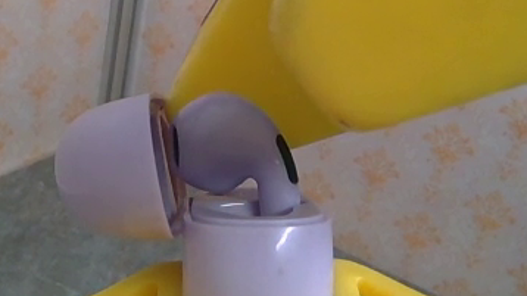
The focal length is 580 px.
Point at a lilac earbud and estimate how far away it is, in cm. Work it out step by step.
Position in the image: (228, 142)
Endpoints: (172, 123), (296, 174)
Apparent size = √((296 - 172)² + (174 - 123)²) = 134 px
True size ≈ 1.8 cm
Depth = focal length · true size / apparent size = 580 · 1.8 / 134 = 7.8 cm
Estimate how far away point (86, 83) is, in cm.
84.9
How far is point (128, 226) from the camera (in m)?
0.074
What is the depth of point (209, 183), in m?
0.077
